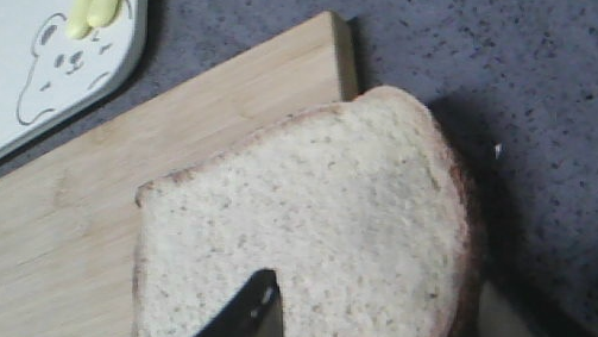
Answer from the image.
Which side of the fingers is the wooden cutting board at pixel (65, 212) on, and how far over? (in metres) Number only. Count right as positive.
-0.161
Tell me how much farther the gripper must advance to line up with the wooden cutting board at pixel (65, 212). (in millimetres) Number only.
172
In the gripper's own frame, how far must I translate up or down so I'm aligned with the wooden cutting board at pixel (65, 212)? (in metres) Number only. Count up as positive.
-0.067
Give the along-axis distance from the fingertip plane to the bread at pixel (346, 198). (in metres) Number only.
0.078
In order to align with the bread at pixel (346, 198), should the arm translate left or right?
left
